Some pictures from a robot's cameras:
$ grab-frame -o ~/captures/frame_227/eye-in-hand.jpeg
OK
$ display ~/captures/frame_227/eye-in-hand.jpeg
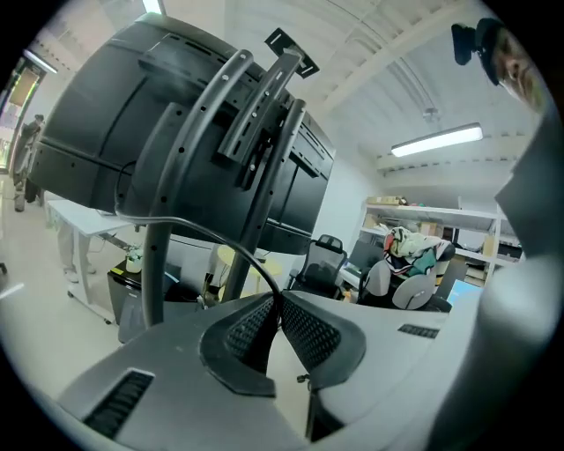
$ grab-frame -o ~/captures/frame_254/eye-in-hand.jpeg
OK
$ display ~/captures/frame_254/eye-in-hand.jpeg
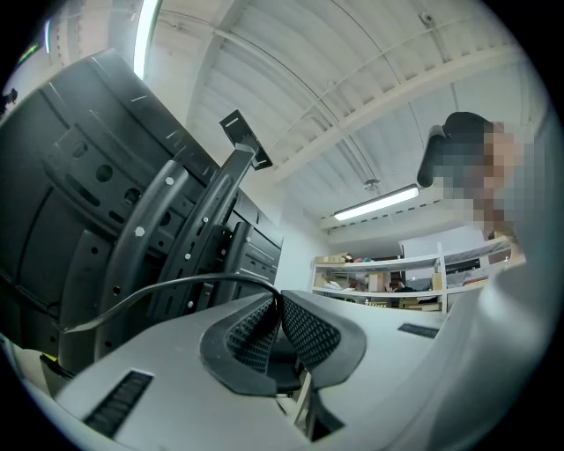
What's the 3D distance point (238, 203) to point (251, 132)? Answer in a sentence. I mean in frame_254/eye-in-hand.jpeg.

The straight-line distance between point (238, 203) and point (251, 132) is 28.1 cm.

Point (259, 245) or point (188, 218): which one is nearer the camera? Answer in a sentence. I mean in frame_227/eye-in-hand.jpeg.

Comparing point (259, 245) with point (188, 218), the nearer to the camera is point (188, 218).

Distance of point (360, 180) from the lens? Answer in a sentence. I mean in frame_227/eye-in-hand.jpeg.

The z-distance from the camera to point (360, 180) is 228.5 cm.

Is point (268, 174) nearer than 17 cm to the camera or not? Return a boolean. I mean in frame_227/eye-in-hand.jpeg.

false

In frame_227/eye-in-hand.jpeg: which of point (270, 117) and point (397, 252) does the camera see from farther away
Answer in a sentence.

Looking at point (270, 117) and point (397, 252), the one further back is point (397, 252).

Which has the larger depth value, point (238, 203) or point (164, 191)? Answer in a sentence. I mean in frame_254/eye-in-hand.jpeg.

Of the two, point (238, 203) and point (164, 191), the farther is point (238, 203).

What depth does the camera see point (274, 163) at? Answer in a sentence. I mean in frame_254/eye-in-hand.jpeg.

From where the picture was taken, point (274, 163) is about 205.8 cm away.

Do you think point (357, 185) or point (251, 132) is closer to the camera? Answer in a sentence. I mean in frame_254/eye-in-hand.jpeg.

Of point (251, 132) and point (357, 185), the one nearer the lens is point (251, 132).

